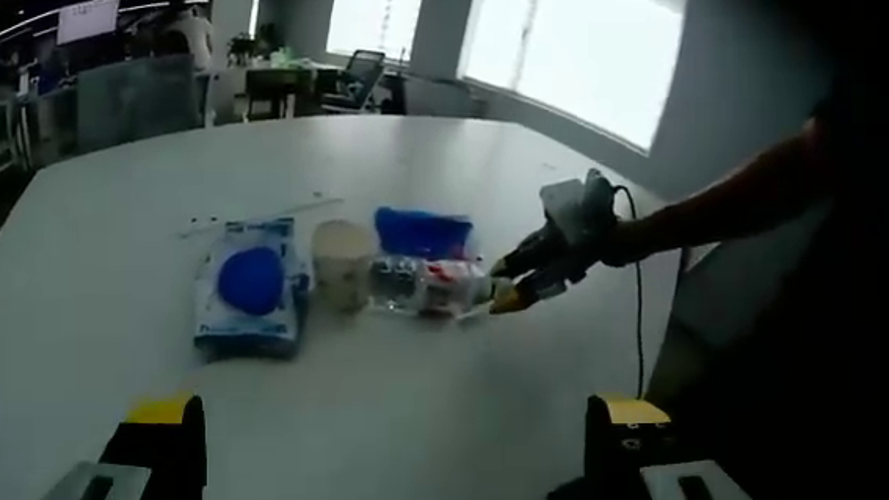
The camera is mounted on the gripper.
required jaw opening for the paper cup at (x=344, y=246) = 5.9 cm
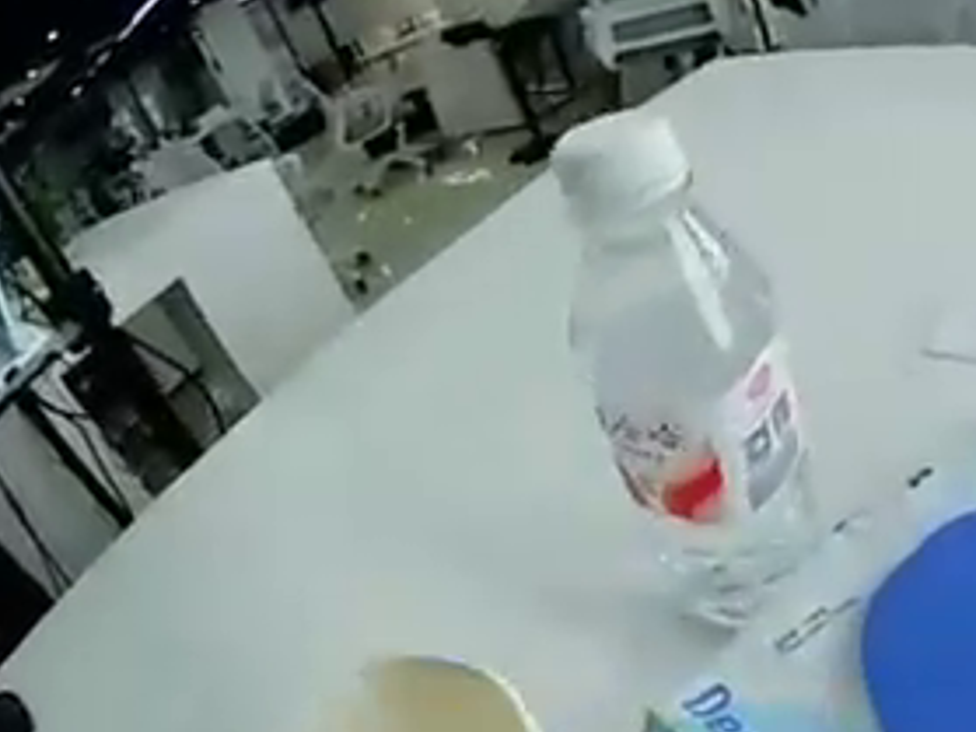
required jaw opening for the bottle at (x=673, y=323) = 5.6 cm
